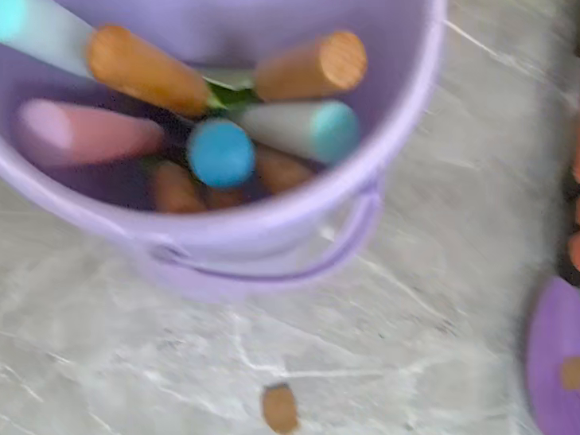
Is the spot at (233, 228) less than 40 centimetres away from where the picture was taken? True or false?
True.
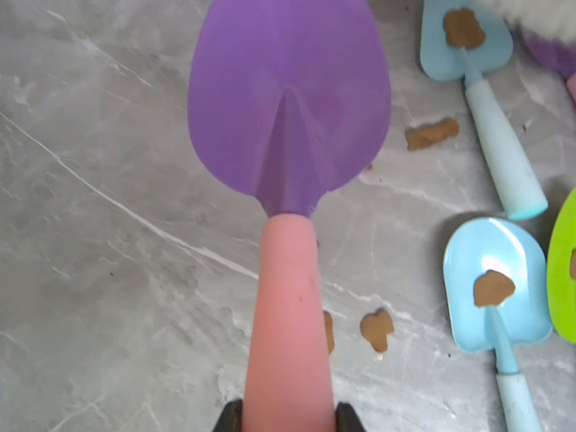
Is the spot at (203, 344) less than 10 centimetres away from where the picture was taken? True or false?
False.
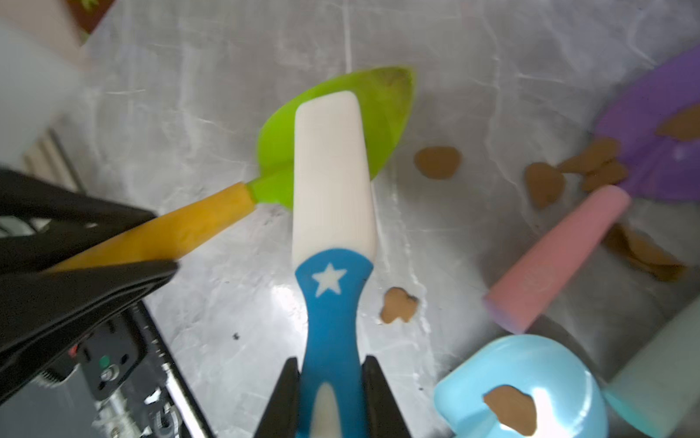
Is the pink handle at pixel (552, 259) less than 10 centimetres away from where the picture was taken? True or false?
False.
